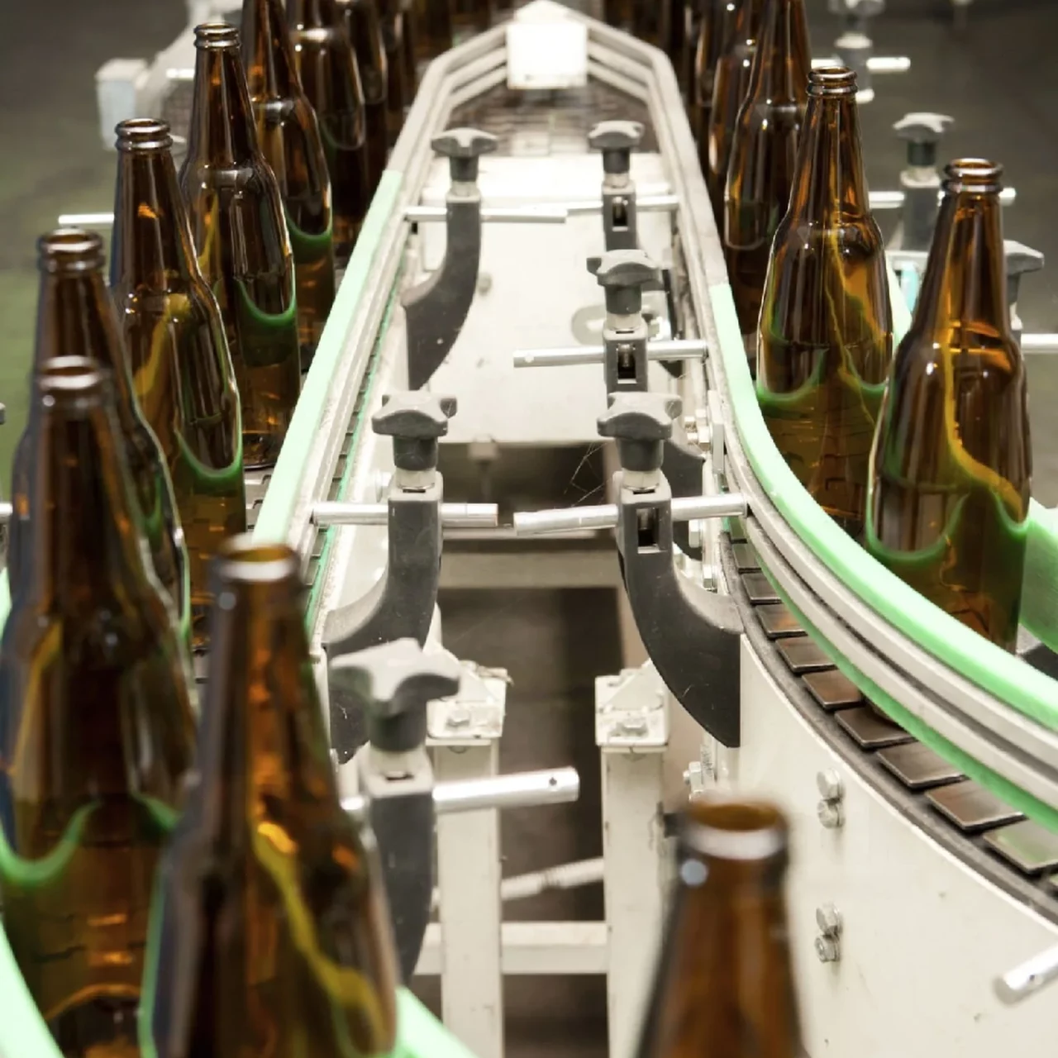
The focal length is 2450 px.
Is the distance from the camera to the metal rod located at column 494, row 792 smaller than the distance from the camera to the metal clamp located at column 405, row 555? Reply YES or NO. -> YES
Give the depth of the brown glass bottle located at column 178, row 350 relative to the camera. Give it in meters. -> 1.140 m
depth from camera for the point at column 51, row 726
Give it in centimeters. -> 83.7 cm
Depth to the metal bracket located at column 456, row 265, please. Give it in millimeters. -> 1612 mm
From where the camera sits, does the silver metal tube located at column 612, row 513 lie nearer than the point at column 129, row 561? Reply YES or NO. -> NO
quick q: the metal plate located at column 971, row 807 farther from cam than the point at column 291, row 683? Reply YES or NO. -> YES
